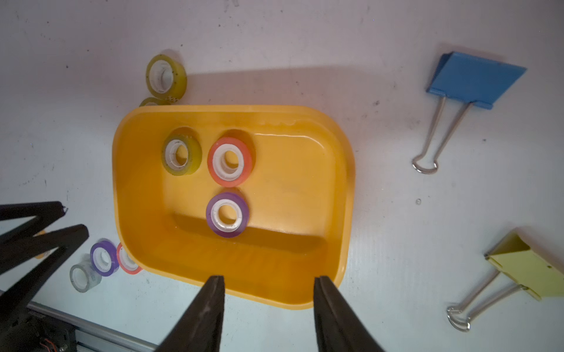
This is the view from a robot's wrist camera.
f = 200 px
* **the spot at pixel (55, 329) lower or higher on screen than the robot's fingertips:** lower
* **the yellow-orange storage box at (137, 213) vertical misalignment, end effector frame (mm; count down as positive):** 59
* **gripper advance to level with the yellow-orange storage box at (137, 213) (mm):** 133
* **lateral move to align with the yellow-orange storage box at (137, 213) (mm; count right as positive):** -169
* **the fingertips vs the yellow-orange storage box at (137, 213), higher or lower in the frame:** lower
